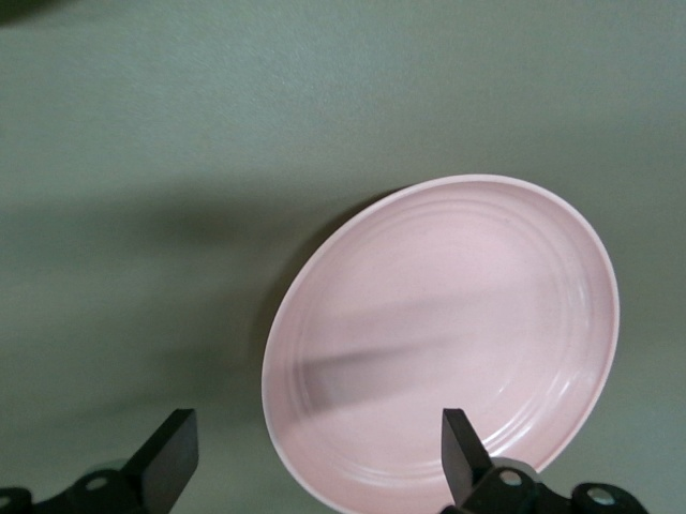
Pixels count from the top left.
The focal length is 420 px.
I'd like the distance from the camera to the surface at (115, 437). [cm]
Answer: The surface at (115, 437) sits about 20.2cm away.
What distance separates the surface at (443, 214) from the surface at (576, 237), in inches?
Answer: roughly 2.8in
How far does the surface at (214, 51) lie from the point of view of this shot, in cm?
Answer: It's roughly 16.9cm from the lens.
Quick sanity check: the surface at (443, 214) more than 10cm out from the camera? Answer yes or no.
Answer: Yes
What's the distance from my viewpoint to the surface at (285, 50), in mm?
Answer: Approximately 175mm.
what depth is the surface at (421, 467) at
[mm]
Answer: I'd say 248mm.
